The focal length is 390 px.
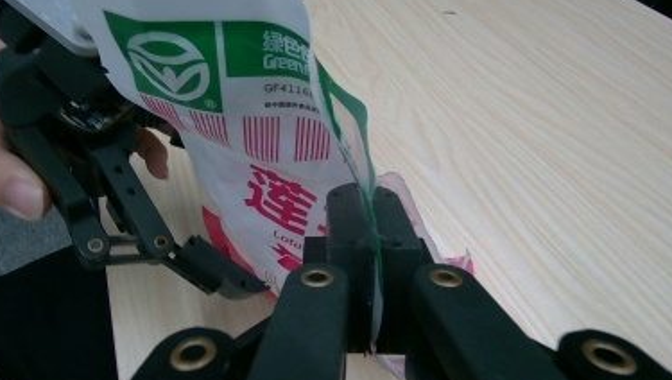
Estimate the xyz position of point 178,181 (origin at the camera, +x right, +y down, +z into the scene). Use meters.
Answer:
(-0.117, -0.006, 0.284)

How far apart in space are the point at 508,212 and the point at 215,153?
0.722ft

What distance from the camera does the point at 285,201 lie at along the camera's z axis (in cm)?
14.2

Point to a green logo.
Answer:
[162, 61]

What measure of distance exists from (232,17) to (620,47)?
462mm

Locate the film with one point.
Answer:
(373, 219)

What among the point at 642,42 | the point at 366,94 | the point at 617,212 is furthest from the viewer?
the point at 642,42

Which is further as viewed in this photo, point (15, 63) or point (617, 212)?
point (617, 212)

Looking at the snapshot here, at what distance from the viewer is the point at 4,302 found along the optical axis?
29.4 centimetres

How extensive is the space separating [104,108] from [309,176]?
0.089m

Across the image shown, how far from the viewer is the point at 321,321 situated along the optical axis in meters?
0.062

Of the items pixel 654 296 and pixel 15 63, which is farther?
pixel 654 296

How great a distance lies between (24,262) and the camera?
0.913m

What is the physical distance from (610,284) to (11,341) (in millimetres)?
409

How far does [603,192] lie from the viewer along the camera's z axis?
28.8 cm

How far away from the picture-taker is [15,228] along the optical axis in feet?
3.173

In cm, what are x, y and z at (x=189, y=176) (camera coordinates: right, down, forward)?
(-11.0, -1.0, 28.7)

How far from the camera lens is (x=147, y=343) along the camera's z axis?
215 mm

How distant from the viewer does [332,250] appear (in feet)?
0.270
